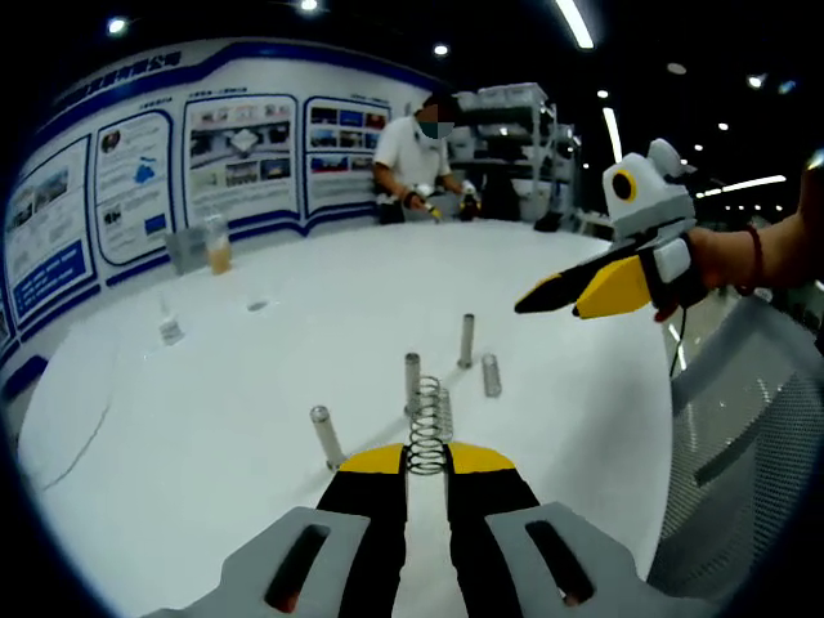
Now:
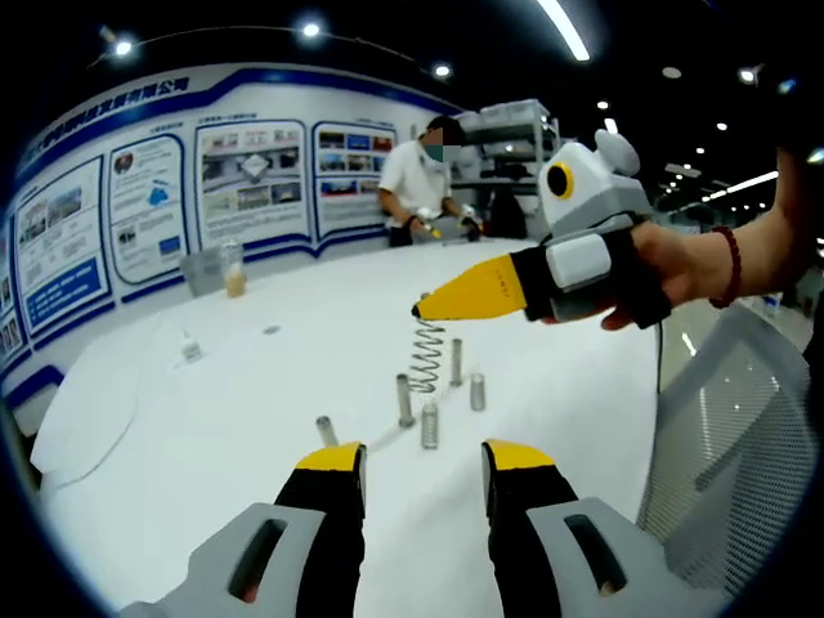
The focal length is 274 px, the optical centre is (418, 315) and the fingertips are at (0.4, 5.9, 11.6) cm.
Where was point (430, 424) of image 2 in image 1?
[442, 412]
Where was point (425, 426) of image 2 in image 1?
[437, 414]
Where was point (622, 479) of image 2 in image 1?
[646, 466]
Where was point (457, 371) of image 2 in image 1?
[468, 350]
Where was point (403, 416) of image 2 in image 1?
[410, 402]
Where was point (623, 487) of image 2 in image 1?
[651, 477]
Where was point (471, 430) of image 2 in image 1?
[486, 418]
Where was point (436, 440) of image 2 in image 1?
[451, 430]
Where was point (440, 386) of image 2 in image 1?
[449, 368]
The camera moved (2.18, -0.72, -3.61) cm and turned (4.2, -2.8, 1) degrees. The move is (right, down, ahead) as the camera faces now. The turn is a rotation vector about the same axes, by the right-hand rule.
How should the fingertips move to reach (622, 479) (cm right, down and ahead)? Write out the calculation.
In image 1: (646, 466)
Lens distortion: too large to triangulate
Depth ~ 15.5 cm
Right of the camera ~ 17.7 cm
Down from the camera ~ 14.3 cm
From the fingertips = (right, down, depth) - fingertips = (17.7, 14.3, 15.5) - (0.4, 5.9, 11.6) = (17.3, 8.4, 3.9) cm
If I closed now, would that point be between the fingertips? no
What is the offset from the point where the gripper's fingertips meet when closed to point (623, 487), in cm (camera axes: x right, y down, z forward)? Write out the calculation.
In image 1: (651, 477)
Lens distortion: too large to triangulate
Depth ~ 14.7 cm
Right of the camera ~ 17.4 cm
Down from the camera ~ 14.6 cm
From the fingertips = (right, down, depth) - fingertips = (17.4, 14.6, 14.7) - (0.4, 5.9, 11.6) = (17.0, 8.7, 3.1) cm
If I closed now, would that point be between the fingertips? no
